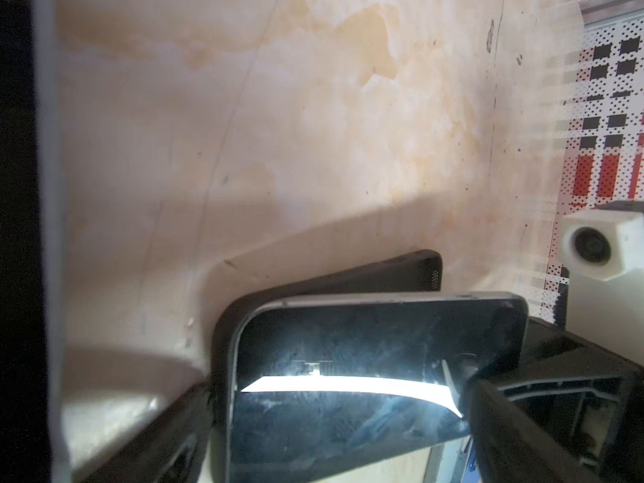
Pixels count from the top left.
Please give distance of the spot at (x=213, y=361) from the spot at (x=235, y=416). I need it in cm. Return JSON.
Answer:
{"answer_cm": 1.9}
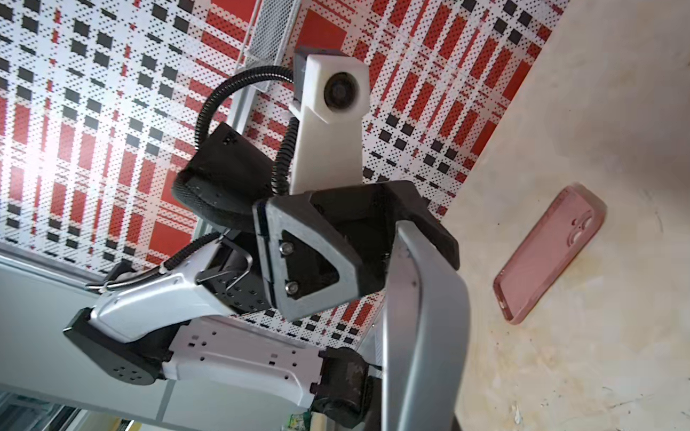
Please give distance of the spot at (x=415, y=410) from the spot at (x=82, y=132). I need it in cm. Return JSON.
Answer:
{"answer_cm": 85.1}
